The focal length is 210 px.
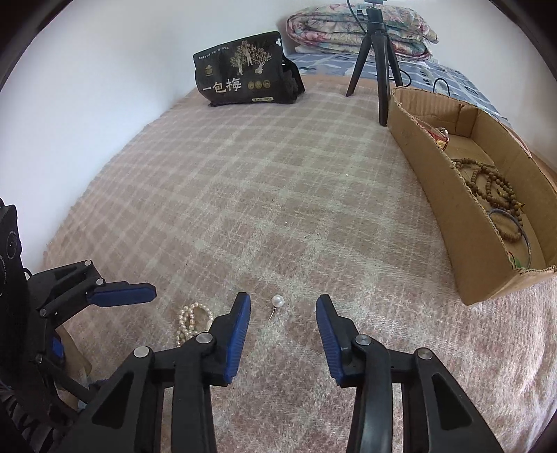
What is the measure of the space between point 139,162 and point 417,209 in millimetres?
446

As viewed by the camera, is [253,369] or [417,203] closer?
[253,369]

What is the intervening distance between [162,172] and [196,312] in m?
0.237

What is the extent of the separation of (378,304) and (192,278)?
0.484 ft

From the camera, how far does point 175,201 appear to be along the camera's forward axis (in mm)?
231

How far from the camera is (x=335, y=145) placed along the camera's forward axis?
0.761ft

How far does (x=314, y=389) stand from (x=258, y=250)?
0.113 metres

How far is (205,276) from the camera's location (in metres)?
0.169

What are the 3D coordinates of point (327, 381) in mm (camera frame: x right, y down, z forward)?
(29, 86, 111)

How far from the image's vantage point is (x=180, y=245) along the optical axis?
7.62 inches

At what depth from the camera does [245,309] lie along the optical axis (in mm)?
110

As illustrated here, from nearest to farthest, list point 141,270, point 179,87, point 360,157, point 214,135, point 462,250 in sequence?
point 462,250, point 141,270, point 360,157, point 214,135, point 179,87

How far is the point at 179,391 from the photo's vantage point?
1.95 inches

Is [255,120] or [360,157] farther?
[255,120]

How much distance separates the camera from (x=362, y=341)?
0.076 meters

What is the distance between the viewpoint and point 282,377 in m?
0.117

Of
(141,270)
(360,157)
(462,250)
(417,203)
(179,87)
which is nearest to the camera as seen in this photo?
(462,250)

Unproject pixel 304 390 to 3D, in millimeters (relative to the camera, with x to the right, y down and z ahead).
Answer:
(15, 92, 110)

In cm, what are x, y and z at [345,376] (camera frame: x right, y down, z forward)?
(2.4, 4.8, 6.3)

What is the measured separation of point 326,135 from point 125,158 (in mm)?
443

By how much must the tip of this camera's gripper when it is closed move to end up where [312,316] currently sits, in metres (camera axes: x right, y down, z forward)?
(0.021, 0.013, 0.007)

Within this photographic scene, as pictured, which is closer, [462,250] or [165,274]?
[462,250]

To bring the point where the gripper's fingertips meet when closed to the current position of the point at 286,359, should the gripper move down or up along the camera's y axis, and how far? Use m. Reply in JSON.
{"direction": "down", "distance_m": 0.039}

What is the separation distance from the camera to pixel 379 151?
0.701ft

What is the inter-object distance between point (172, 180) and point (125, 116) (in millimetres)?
402

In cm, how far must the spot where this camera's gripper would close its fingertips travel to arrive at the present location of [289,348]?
3.3

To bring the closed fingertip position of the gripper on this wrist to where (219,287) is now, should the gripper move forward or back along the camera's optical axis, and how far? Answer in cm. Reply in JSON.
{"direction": "forward", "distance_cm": 3.3}
